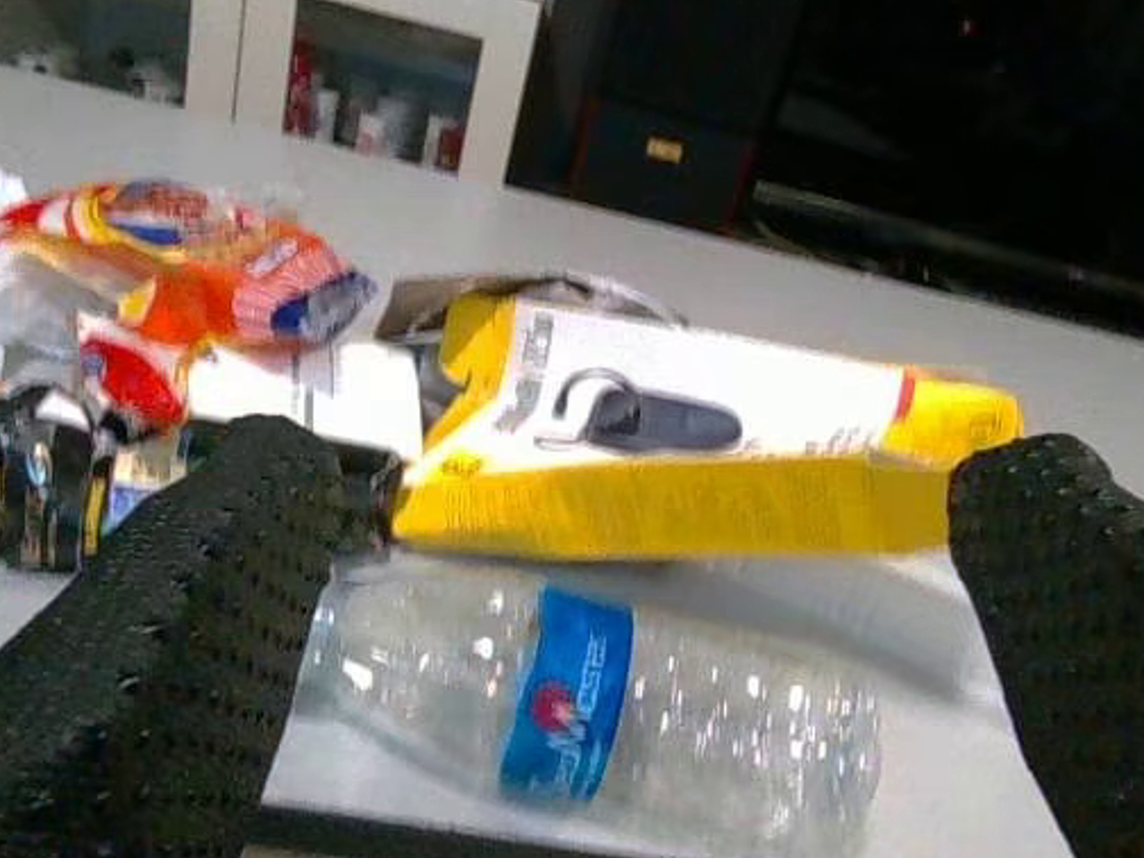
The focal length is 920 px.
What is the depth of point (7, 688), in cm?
5.8
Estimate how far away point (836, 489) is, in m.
0.242
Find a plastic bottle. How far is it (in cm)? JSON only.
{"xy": [600, 707], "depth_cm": 20.8}
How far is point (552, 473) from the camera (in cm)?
27.6
